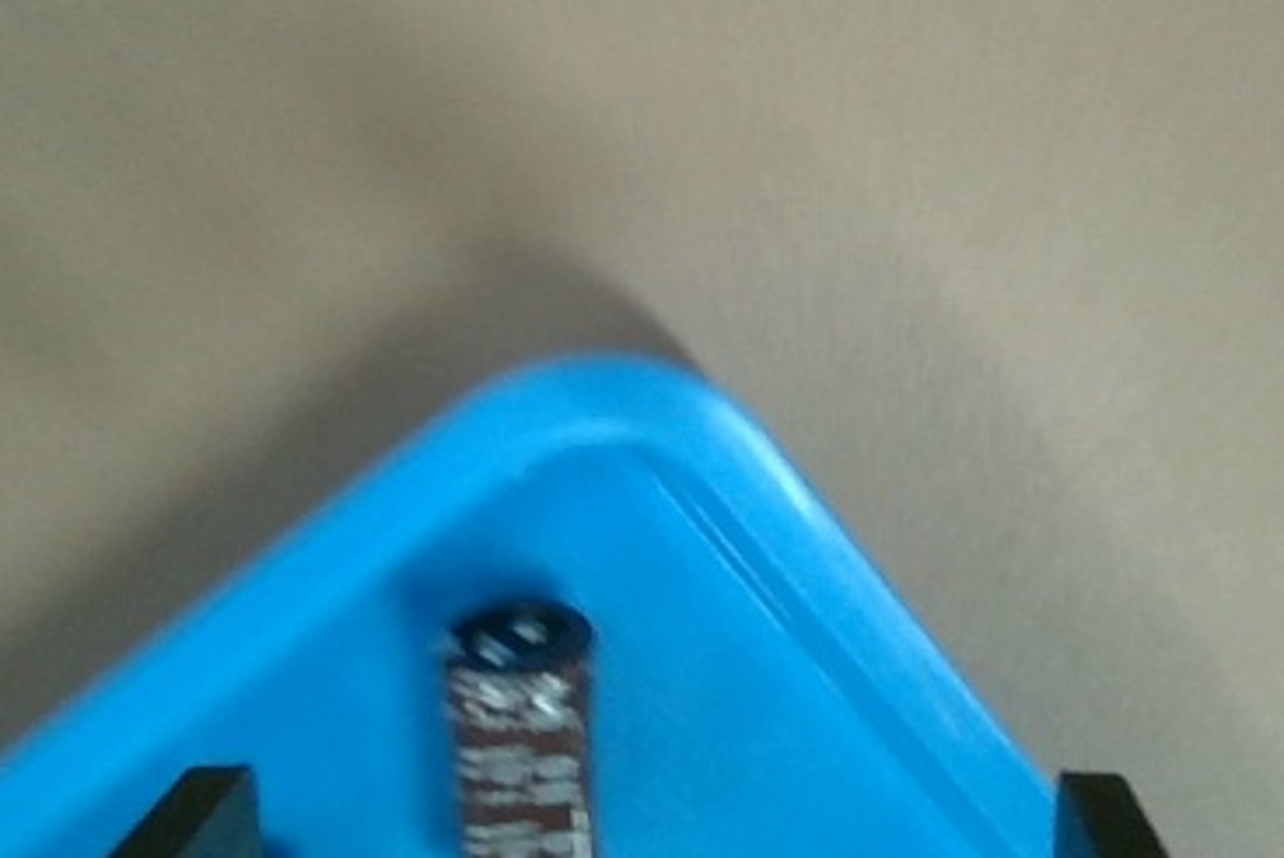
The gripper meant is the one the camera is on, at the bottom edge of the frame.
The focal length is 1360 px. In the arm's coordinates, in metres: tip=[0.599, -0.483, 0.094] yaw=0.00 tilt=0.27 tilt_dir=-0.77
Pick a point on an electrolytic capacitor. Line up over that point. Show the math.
Electrolytic capacitor: pixel (516, 667)
Going straight down, the gripper lands at: (584, 517)
Error right in the image ≈ -0.015 m
Error up in the image ≈ -0.021 m
Image right, in the arm's axes = (cos(yaw), sin(yaw)) = (cos(0.00), sin(0.00)) = (1.000, 0.000)
Image up, in the arm's axes = (-sin(yaw), cos(yaw)) = (0.000, 1.000)
Move = error right × image right + error up × image up = -0.015 × (1.000, 0.000) + (-0.021) × (0.000, 1.000) = (-0.015, -0.021) m
New position = tip + move = (0.599, -0.483) + (-0.015, -0.021) = (0.584, -0.504) m
Distance to move = √((-0.015)² + (-0.021)²) = 0.026 m
Lined up to begin with (within 0.02 m)? 0.026 ≥ 0.02, so no
